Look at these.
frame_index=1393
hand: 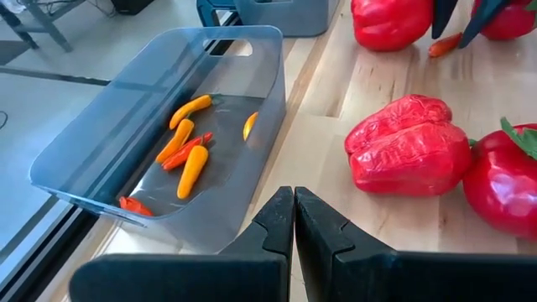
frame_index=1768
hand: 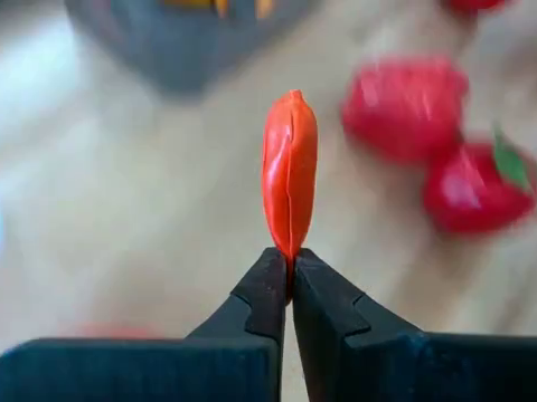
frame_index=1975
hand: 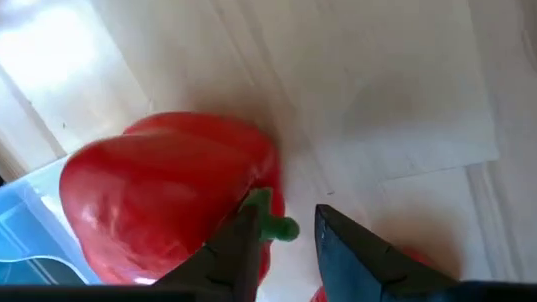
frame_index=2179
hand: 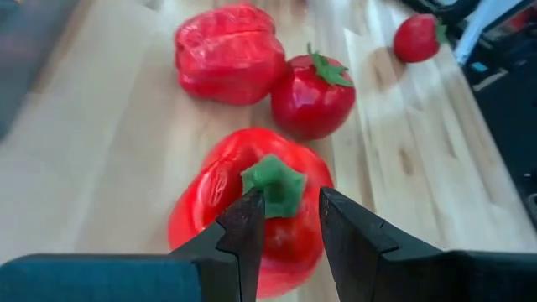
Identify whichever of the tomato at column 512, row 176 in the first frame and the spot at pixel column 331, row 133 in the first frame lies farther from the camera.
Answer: spot at pixel column 331, row 133 in the first frame
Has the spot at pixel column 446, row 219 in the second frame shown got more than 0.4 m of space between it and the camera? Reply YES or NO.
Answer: NO
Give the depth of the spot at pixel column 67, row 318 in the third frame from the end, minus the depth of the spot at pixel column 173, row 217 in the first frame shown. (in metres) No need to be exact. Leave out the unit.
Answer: 0.04
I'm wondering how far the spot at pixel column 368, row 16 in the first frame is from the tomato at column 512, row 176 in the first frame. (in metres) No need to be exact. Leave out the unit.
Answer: 0.22
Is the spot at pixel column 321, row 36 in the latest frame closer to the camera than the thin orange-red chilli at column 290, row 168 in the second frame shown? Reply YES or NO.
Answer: NO
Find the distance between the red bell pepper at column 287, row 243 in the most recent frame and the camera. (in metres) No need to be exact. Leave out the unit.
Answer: 0.11
